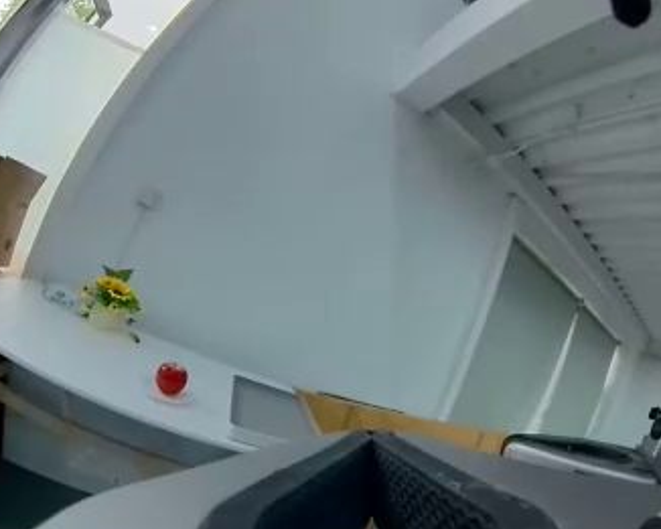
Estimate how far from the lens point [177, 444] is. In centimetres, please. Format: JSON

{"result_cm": 67.1}

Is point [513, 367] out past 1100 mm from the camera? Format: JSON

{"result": true}

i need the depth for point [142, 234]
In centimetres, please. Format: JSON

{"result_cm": 117.0}

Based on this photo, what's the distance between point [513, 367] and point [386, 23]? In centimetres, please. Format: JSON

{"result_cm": 280.3}

